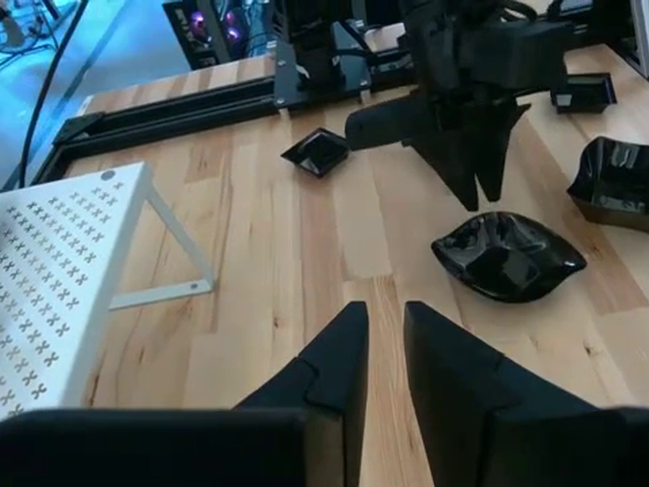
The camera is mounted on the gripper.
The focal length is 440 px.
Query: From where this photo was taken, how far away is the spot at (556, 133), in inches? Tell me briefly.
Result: Looking through the camera, the spot at (556, 133) is about 17.4 inches away.
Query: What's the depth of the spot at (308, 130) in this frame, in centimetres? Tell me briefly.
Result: The depth of the spot at (308, 130) is 54.4 centimetres.
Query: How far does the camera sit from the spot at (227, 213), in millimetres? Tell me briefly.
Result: The distance between the lens and the spot at (227, 213) is 474 millimetres.
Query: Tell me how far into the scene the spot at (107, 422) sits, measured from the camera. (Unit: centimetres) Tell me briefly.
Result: The spot at (107, 422) sits 3.6 centimetres from the camera.
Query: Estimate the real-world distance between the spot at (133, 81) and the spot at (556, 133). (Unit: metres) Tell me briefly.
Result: The straight-line distance between the spot at (133, 81) and the spot at (556, 133) is 2.974 metres.
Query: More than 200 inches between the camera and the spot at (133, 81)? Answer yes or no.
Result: No
